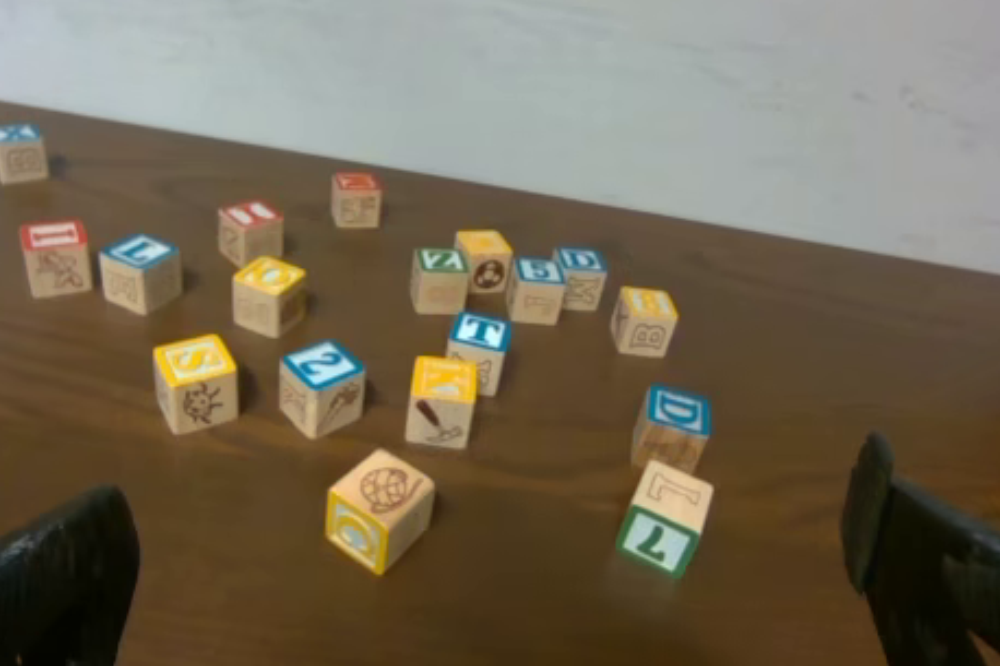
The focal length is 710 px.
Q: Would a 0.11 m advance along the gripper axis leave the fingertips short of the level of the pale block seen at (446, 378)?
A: yep
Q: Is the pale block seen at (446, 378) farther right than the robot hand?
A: nope
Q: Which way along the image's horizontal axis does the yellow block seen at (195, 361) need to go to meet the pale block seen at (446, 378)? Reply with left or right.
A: right
